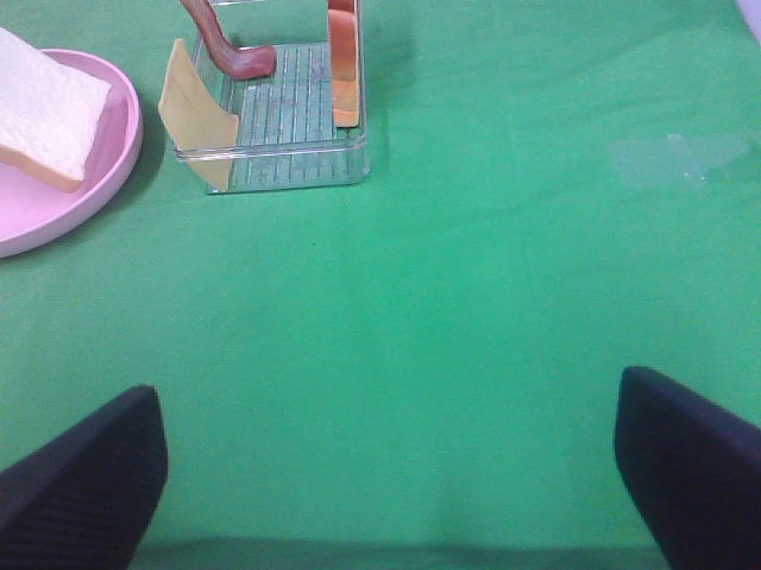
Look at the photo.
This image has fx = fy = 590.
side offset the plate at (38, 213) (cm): 23.9 left
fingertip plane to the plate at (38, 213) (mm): 321
